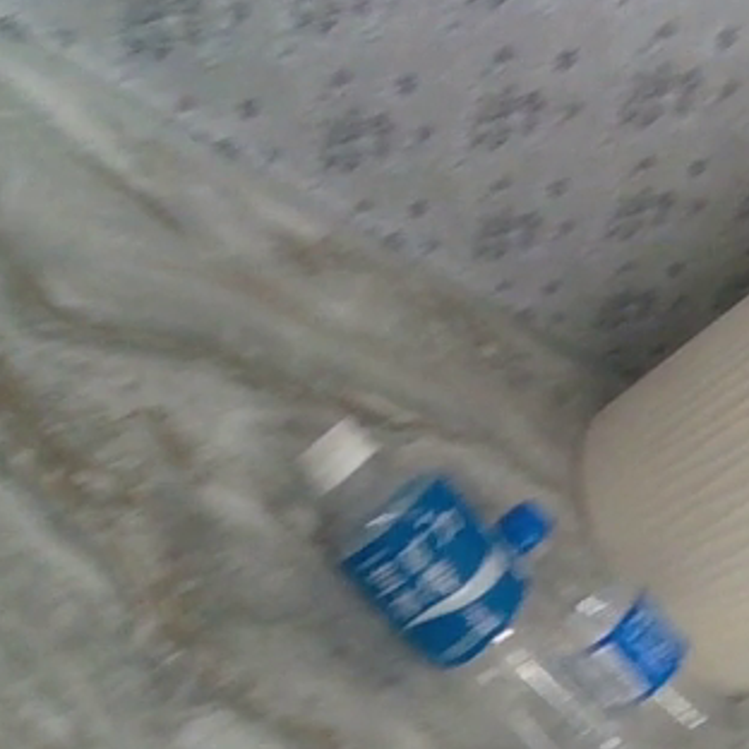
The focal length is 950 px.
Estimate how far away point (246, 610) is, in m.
0.39
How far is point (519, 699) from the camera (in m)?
0.48
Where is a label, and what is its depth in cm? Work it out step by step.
Position in the image: (438, 574)
Edges: (394, 524), (496, 636)
Size in the image = sqrt((496 - 394)**2 + (636 - 524)**2) = 151 px
Actual size ~ 6.6 cm
Depth = focal length * actual size / size in the image = 950 * 6.6 / 151 = 41.5 cm
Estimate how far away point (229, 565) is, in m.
0.39
